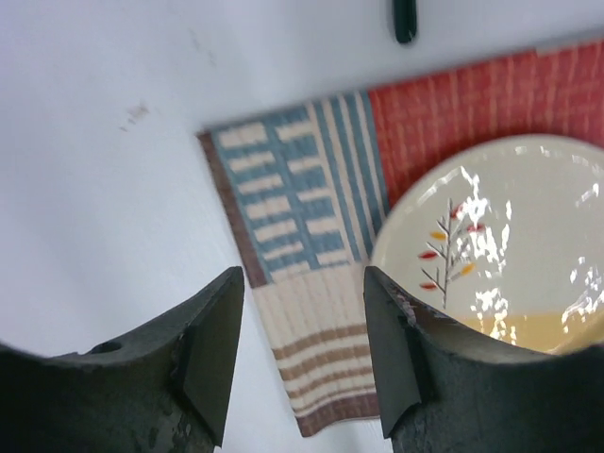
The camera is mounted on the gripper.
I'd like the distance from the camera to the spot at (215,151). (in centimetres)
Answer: The spot at (215,151) lies at roughly 26.5 centimetres from the camera.
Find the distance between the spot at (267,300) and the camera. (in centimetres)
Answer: The distance from the camera to the spot at (267,300) is 31.1 centimetres.
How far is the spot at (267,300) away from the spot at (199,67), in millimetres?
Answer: The 3D distance between the spot at (267,300) and the spot at (199,67) comes to 186 millimetres.
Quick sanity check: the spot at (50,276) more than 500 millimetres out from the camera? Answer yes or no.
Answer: No
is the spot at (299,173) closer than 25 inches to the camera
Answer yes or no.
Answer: Yes
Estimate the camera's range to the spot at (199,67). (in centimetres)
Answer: The spot at (199,67) is at a depth of 24.7 centimetres.
